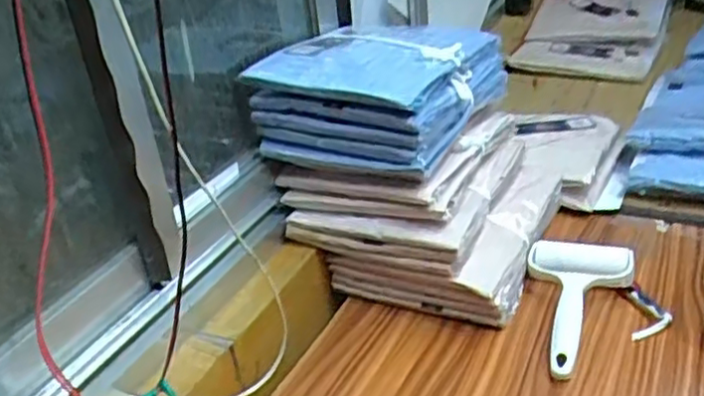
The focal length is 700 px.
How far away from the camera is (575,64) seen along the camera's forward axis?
4.627ft

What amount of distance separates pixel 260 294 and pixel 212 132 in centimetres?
19.6

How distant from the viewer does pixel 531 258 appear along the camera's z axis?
2.708ft

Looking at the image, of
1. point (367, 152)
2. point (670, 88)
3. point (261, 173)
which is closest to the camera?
point (367, 152)

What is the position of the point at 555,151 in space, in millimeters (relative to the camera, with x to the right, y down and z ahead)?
(289, -66, 998)

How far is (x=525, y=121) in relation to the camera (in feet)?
3.551

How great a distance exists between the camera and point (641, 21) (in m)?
1.549

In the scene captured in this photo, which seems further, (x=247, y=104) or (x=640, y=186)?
(x=640, y=186)

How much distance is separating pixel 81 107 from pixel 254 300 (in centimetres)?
27.1

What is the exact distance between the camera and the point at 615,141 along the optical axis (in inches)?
41.35

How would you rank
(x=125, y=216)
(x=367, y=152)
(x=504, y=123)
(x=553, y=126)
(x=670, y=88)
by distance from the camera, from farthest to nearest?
(x=670, y=88) > (x=553, y=126) > (x=504, y=123) > (x=367, y=152) > (x=125, y=216)

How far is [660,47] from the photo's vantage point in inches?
57.30

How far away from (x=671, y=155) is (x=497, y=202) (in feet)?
0.926

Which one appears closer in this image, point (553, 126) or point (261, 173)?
point (261, 173)

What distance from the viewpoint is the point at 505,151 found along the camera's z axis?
90.5 cm

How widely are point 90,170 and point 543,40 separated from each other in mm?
1114

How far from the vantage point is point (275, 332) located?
0.746 m

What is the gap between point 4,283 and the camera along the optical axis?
56.8 centimetres

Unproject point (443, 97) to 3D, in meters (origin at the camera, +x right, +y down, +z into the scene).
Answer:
(0.102, -0.111, 0.776)

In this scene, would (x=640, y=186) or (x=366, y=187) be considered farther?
(x=640, y=186)

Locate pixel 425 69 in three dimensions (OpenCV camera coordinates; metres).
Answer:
(0.080, -0.141, 0.769)

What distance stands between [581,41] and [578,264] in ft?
2.622

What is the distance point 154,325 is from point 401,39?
0.429 m
